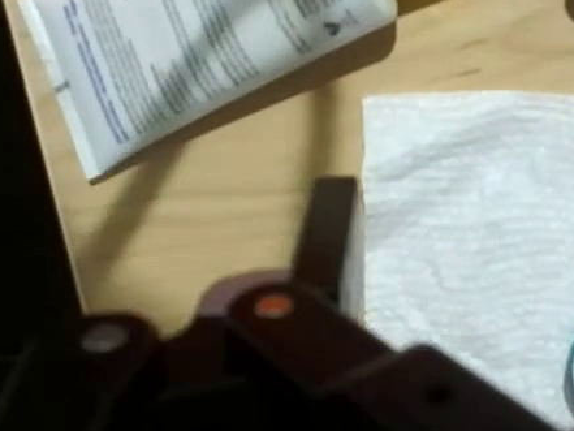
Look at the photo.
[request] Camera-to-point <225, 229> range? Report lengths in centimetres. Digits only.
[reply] 27.1
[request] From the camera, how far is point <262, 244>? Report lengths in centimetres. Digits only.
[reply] 26.9
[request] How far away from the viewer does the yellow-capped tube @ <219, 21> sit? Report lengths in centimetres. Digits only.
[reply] 24.3
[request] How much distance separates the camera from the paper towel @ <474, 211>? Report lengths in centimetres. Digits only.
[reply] 25.1
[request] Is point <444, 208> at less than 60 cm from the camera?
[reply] yes
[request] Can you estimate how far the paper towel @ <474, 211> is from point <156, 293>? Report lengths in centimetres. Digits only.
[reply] 9.2
